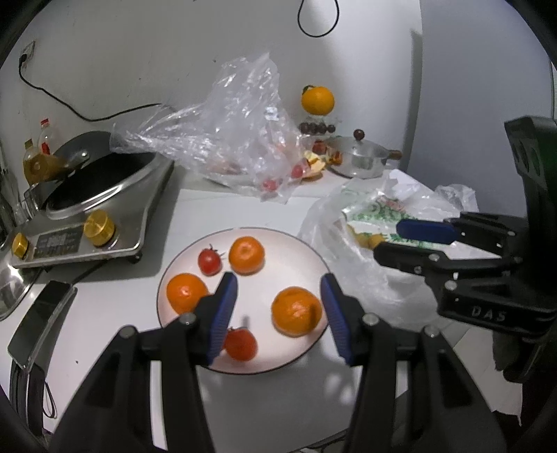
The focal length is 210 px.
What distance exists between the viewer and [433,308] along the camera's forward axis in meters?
0.19

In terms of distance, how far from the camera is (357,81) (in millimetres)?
620

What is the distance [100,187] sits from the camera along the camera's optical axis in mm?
247

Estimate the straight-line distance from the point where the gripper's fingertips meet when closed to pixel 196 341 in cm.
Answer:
7.0

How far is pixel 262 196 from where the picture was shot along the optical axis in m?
0.39

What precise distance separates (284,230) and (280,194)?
0.10 meters

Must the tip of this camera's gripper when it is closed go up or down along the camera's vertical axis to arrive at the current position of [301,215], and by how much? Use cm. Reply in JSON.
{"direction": "up", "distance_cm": 5.0}

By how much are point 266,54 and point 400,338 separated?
0.46m

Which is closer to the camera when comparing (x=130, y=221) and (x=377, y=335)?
(x=377, y=335)

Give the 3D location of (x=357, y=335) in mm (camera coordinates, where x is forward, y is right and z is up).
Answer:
(70, 31, -42)

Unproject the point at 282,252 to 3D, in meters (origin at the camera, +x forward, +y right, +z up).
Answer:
(0.255, 0.006, -0.032)

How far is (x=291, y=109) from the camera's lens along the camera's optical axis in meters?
0.63

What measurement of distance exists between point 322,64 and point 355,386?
0.80 metres

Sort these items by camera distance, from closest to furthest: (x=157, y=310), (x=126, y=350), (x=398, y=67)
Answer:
(x=126, y=350) < (x=157, y=310) < (x=398, y=67)

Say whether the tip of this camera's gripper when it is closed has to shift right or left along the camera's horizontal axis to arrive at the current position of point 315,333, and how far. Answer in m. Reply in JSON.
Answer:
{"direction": "right", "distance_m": 0.033}

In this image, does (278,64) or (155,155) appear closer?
(155,155)

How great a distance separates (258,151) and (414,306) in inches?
13.56

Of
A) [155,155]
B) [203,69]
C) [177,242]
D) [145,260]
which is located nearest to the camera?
[145,260]

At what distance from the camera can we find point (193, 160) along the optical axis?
37.8cm

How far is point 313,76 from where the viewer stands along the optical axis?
0.57m

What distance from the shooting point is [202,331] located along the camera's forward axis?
0.238 ft

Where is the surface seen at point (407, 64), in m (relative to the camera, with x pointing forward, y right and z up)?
(0.608, 0.579, 0.713)

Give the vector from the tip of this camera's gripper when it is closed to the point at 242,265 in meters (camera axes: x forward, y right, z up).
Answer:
(0.092, -0.036, -0.008)

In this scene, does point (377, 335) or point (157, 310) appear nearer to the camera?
point (377, 335)

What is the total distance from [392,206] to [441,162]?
41.2 cm

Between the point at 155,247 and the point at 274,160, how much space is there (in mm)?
252

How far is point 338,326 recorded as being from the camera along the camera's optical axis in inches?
3.21
